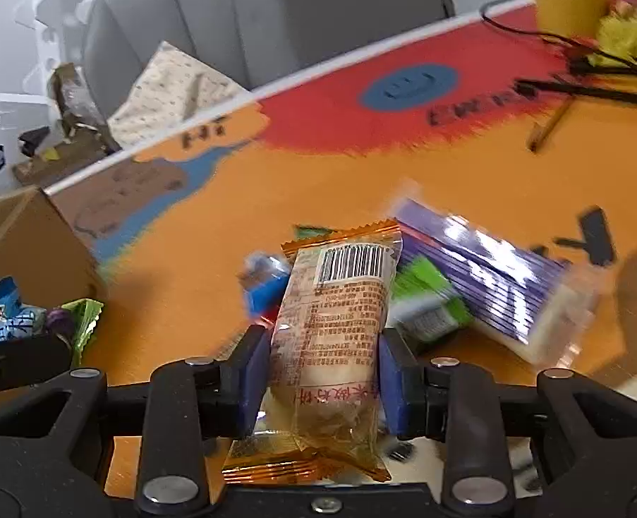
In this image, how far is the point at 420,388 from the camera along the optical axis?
101 millimetres

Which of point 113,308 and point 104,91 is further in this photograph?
point 104,91

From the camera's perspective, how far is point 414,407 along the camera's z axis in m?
0.099

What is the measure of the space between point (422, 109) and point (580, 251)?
0.716 ft

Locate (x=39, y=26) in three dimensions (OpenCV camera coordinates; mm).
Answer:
(-1029, -827, 1604)

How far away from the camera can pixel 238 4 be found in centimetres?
99.7

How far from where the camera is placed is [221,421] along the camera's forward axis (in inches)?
3.90

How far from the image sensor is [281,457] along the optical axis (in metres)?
0.125

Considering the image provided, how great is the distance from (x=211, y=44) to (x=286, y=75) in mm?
206

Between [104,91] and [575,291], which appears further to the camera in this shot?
[104,91]

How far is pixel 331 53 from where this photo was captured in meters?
2.010

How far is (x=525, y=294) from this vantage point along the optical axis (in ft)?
0.756

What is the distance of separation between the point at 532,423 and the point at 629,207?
0.814ft

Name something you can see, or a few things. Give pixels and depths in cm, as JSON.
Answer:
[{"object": "orange cracker packet", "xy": [336, 318], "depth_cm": 14.6}, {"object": "purple bar", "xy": [495, 276], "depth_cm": 24.1}, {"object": "small blue packet", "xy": [266, 286], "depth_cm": 30.3}]

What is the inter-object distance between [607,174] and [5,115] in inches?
73.72

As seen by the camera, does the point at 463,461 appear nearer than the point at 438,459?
Yes

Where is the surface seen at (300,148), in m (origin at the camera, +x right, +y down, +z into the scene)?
(-0.016, -0.097, 0.458)

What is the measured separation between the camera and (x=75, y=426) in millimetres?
74
